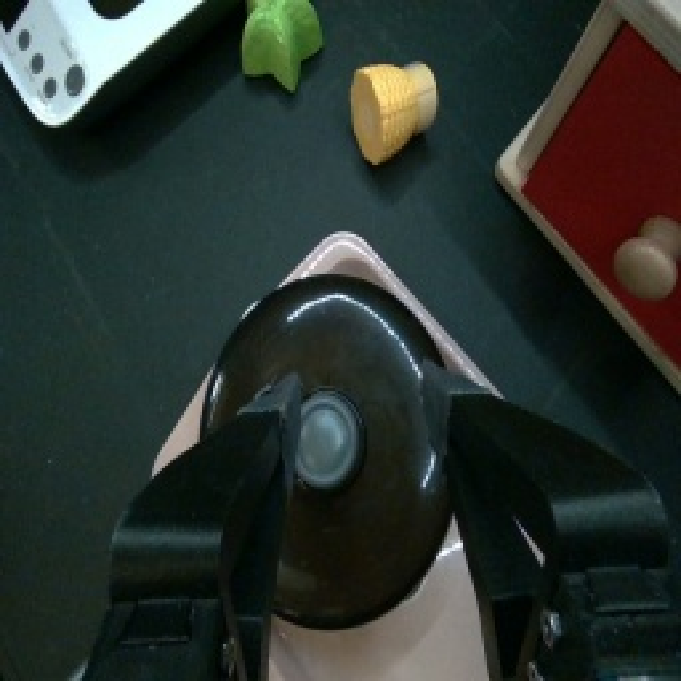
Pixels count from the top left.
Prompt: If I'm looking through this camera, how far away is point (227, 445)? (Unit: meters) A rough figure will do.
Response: 0.10

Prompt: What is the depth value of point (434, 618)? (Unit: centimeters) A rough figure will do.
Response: 20

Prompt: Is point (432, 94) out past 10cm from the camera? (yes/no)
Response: Yes.

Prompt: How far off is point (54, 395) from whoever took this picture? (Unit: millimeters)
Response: 222

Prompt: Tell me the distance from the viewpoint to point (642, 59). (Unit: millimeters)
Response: 149

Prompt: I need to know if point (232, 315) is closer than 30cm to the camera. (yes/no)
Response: Yes.

